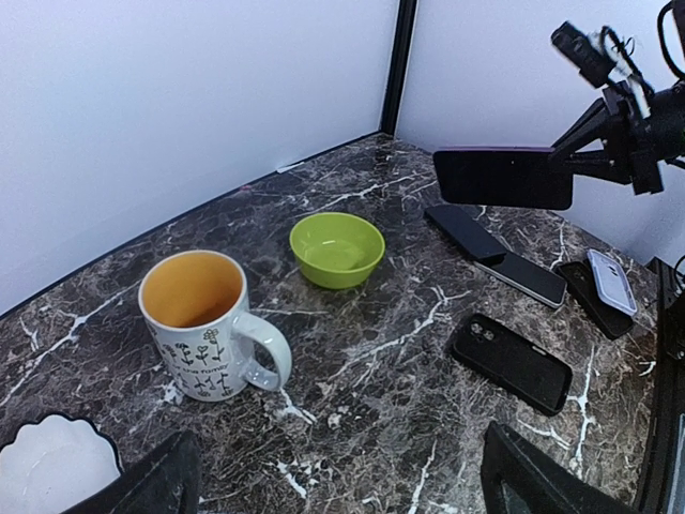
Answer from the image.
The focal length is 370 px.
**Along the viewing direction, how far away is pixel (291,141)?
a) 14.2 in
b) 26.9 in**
b

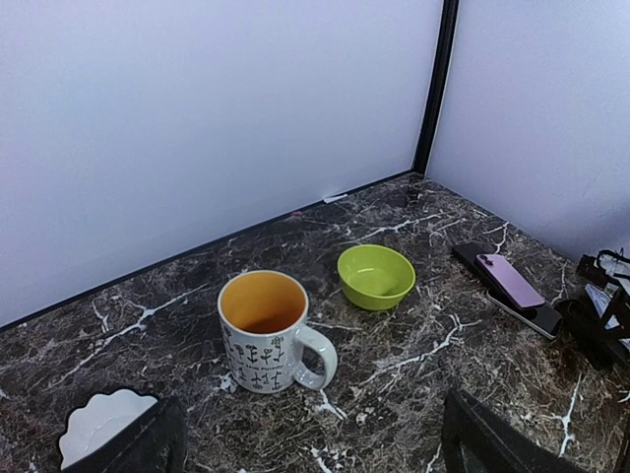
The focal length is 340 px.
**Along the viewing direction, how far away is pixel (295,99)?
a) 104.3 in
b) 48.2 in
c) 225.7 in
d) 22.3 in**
d

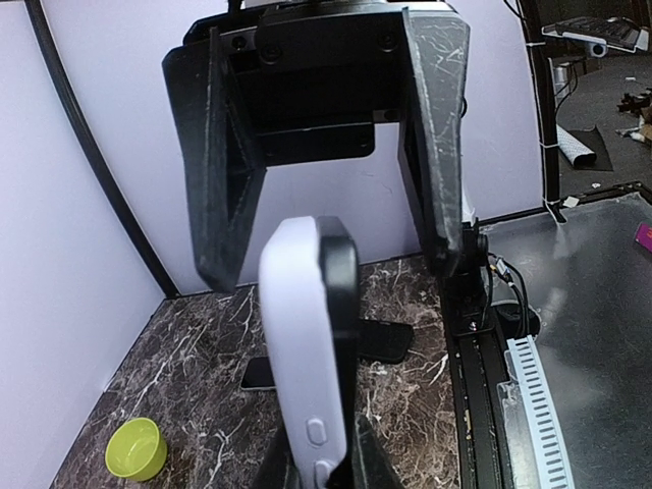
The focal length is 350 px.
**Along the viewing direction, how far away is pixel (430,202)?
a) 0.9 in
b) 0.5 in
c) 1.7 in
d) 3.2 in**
d

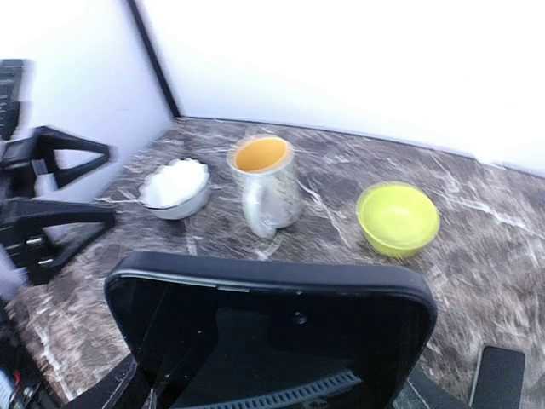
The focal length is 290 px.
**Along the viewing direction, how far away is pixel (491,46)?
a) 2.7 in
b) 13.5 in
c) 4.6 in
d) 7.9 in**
b

